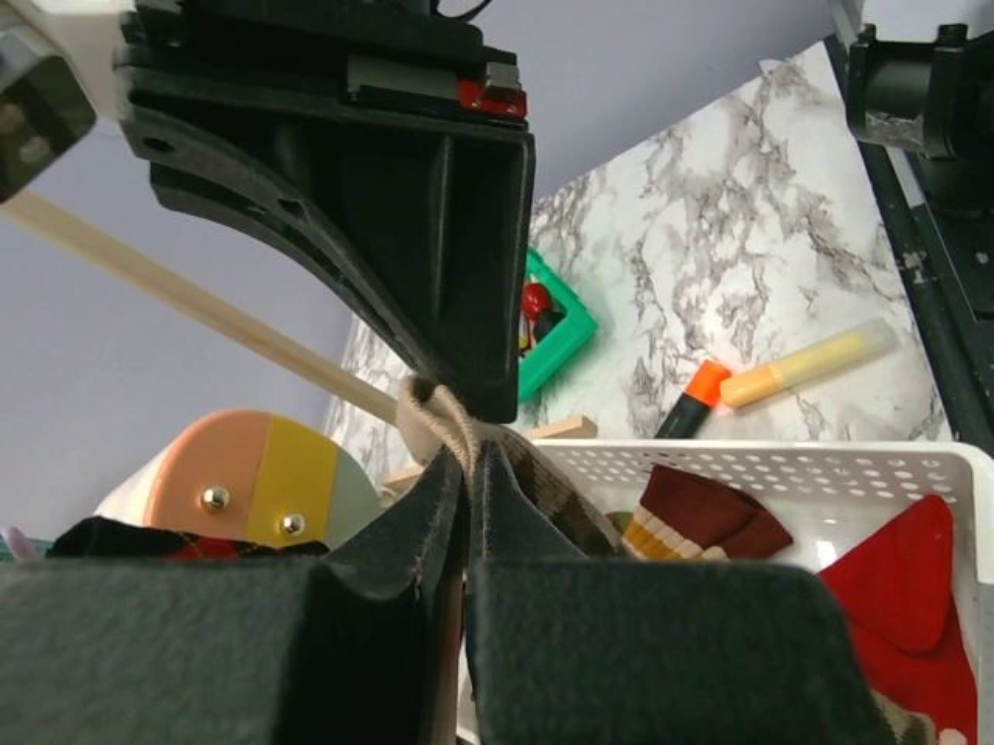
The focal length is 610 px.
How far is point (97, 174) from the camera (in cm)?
74.6
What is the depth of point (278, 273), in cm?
92.0
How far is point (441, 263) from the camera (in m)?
0.17
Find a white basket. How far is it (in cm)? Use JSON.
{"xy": [833, 492], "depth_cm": 36.9}
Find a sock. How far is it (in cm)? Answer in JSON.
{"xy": [688, 516], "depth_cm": 41.2}
